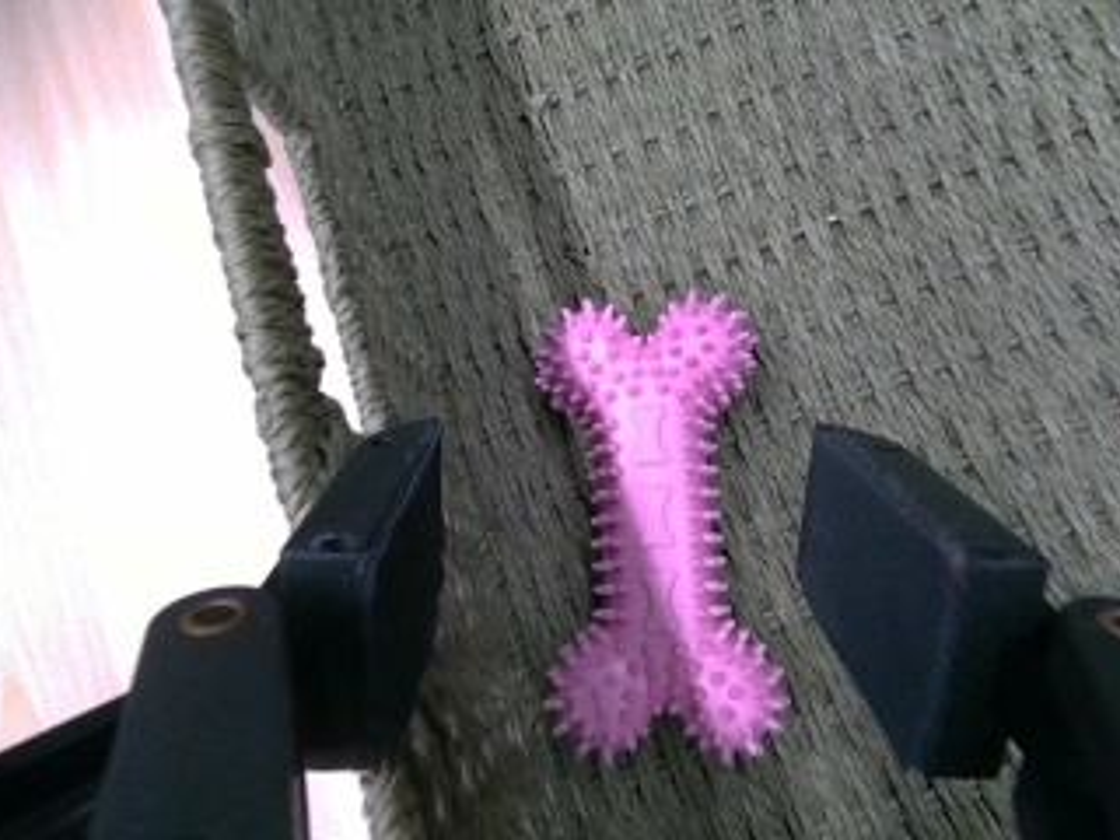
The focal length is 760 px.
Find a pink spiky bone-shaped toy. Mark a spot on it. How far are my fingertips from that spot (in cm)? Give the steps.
Where the fingertips would meet: at (608, 464), depth ≈ 11.2 cm
Pink spiky bone-shaped toy: at (659, 656), depth ≈ 18.2 cm
Ahead = object depth - fingertip depth = 18.2 - 11.2 = 7.0 cm
Right of the fingertips ≈ 1.8 cm
Down from the fingertips ≈ 5.0 cm
Total distance = √(ahead² + right² + down²) = √(7.0² + 1.8² + 5.0²) = 8.8 cm
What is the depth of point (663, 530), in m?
0.187
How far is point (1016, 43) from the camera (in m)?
0.222
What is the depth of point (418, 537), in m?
0.087
